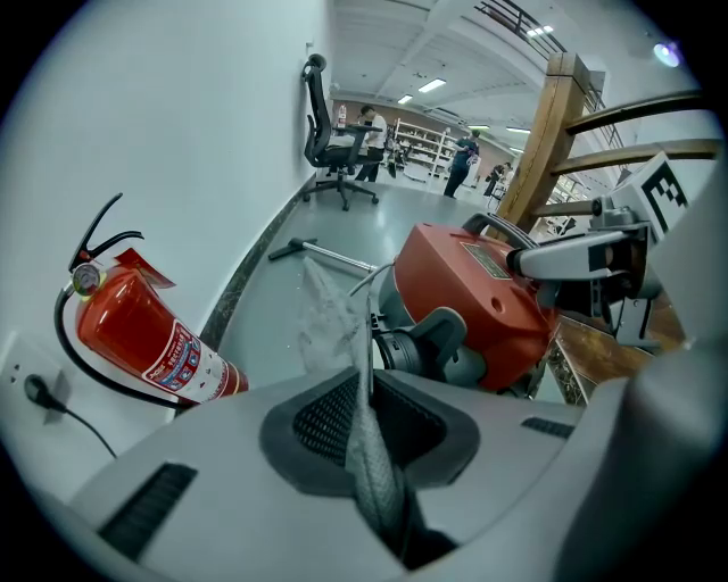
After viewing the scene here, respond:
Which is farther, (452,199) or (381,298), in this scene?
(452,199)

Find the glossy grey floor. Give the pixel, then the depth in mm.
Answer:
(388,222), 1267 mm

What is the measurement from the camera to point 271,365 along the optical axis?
16.98 inches

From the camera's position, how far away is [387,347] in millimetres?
129

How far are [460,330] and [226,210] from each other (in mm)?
677

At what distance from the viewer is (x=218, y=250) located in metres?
0.436

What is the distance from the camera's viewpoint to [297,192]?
1.251m

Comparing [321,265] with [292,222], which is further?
[292,222]

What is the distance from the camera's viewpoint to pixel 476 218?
18.5cm

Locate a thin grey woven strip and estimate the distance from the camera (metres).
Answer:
(365,374), 0.101 metres

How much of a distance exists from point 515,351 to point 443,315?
3.15 inches

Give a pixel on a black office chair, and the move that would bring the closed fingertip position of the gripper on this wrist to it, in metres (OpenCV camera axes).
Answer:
[324,136], offset (-0.271, -1.082, 0.816)

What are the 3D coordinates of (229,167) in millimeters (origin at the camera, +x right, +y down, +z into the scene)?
(-433, -389, 398)

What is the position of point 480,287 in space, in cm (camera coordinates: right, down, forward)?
(9.1, -0.1, 11.8)

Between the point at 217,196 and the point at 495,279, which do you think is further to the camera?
the point at 217,196

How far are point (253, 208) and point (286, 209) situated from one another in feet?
1.489

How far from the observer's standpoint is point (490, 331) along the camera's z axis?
0.107 meters

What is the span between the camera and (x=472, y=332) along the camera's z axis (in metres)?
0.116

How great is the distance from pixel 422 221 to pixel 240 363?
1.576 m

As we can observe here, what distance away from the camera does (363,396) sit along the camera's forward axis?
0.096m

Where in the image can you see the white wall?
[205,136]
